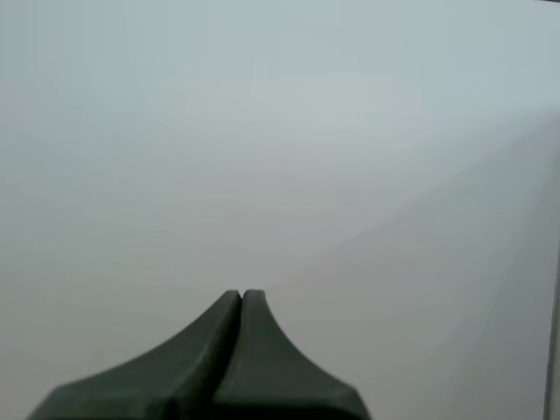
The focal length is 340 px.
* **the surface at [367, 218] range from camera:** 48.1cm
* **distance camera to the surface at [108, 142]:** 47.4cm
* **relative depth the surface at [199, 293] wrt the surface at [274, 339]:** 38.7cm
